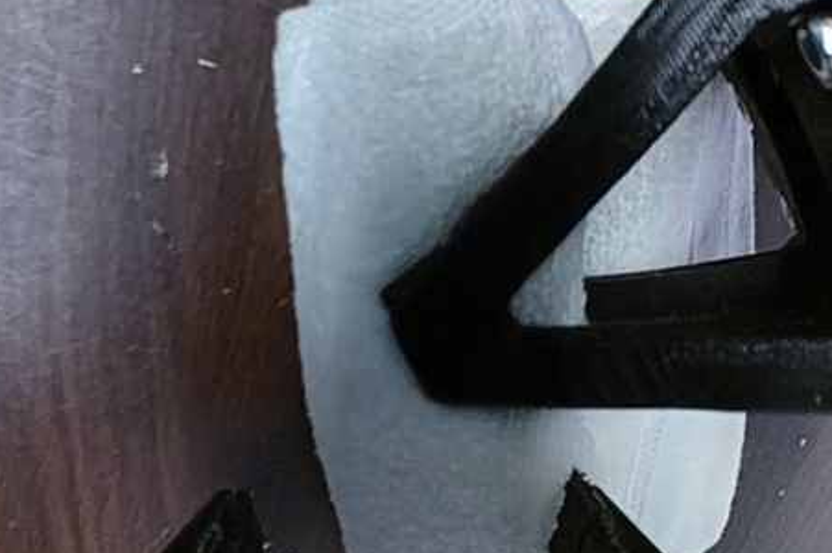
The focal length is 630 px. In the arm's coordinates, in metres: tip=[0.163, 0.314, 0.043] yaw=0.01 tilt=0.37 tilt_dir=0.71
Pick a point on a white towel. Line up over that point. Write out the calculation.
White towel: at (445, 541)
Where the gripper would land: (408, 521)
Offset right in the picture ≈ 0.006 m
Offset up in the picture ≈ -0.005 m
Picture right, in the arm's axes = (cos(yaw), sin(yaw)) = (cos(0.01), sin(0.01)) = (1.000, 0.010)
Picture up, in the arm's axes = (-sin(yaw), cos(yaw)) = (-0.010, 1.000)
Move = offset right * picture right + offset up * picture up = 0.006 * (1.000, 0.010) + (-0.005) * (-0.010, 1.000) = (0.006, -0.005) m
Goal = tip + move = (0.163, 0.314) + (0.006, -0.005) = (0.169, 0.309) m
Distance to move = sqrt(0.006^2 + (-0.005)^2) = 0.008 m
Lined up before the move (within 0.02 m)? 0.008 < 0.02, so yes
